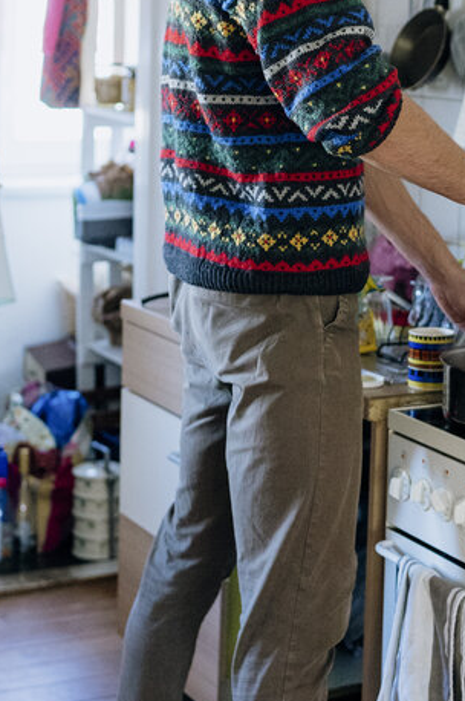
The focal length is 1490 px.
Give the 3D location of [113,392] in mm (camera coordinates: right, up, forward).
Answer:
(-353, -125, 4508)

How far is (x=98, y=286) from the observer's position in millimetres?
4614

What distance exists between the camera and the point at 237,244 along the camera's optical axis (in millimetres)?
1959

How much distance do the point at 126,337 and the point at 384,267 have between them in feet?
1.92

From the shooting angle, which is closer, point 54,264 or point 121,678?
point 121,678

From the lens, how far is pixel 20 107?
5261mm

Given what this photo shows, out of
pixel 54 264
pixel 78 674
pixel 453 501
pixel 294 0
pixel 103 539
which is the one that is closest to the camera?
pixel 294 0

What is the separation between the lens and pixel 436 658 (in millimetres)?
2049

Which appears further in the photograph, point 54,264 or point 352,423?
point 54,264

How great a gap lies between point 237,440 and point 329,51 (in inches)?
21.9

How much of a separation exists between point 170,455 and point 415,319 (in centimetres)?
61

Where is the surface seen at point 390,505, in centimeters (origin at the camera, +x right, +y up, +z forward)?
(24, -23, 223)

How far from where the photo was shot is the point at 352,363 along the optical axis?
2.01 meters

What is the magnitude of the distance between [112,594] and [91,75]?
1.58 metres

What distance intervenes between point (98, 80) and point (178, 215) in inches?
92.2

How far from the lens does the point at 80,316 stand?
4.55m

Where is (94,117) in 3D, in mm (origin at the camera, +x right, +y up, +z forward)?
(-410, 693, 4453)

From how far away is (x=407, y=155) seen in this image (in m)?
1.86

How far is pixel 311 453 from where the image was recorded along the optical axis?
1961 mm

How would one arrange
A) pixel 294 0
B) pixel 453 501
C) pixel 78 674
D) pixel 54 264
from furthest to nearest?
1. pixel 54 264
2. pixel 78 674
3. pixel 453 501
4. pixel 294 0

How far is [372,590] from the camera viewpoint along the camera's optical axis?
2.27 metres

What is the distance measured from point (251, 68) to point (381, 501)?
0.72 metres

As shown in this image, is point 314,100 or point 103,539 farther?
point 103,539
